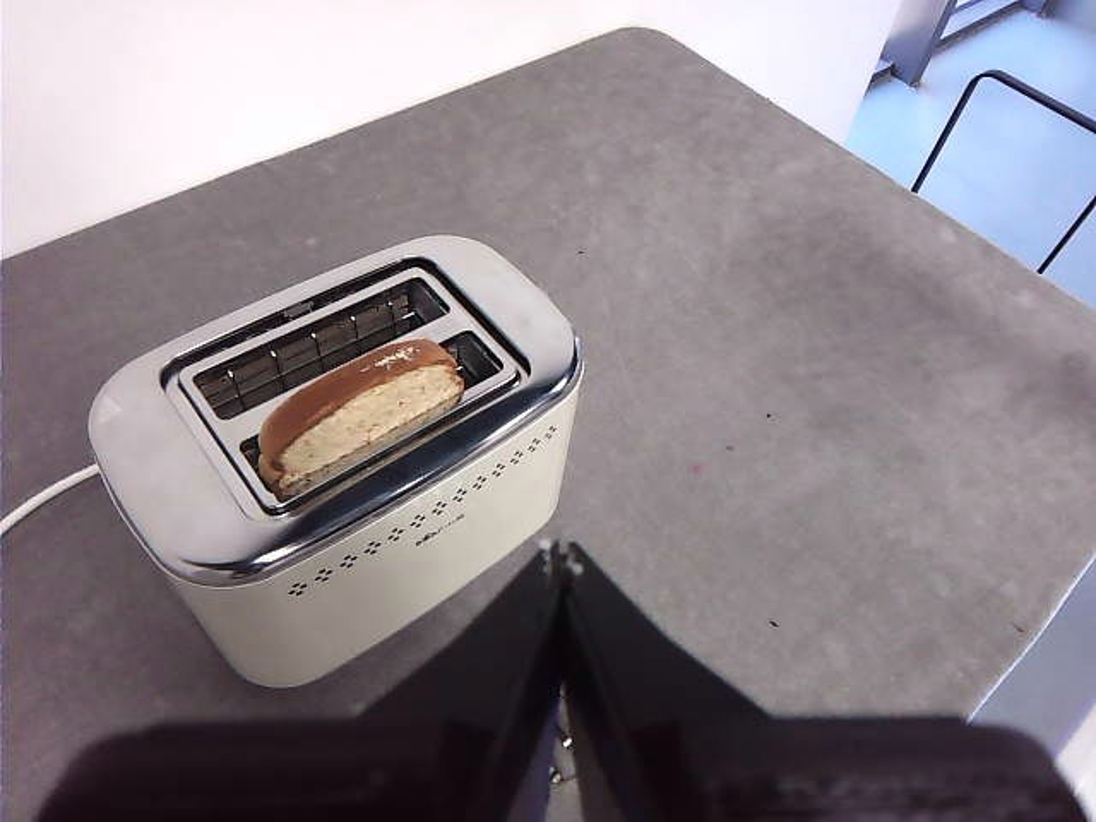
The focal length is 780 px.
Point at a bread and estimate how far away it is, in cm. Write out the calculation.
Location: (367, 403)
Edge pixels: (259, 462), (453, 358)
Span in pixels = √((453 − 259)² + (462 − 358)²) = 220 px
True span ≈ 10.3 cm
Depth = focal length × true span ÷ span in pixels = 780 × 10.3 ÷ 220 = 36.5 cm
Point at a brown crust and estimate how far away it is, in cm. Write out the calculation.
Location: (321, 398)
Edge pixels: (260, 448), (440, 346)
Span in pixels = √((440 − 260)² + (448 − 346)²) = 207 px
True span ≈ 9.6 cm
Depth = focal length × true span ÷ span in pixels = 780 × 9.6 ÷ 207 = 36.2 cm
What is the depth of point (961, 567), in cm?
60.0
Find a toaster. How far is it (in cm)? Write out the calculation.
Location: (295, 583)
Edge pixels: (156, 564), (557, 310)
Span in pixels = √((557 − 156)² + (564 − 310)²) = 475 px
True span ≈ 25.5 cm
Depth = focal length × true span ÷ span in pixels = 780 × 25.5 ÷ 475 = 41.9 cm
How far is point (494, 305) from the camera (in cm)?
47.4
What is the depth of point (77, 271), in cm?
69.8
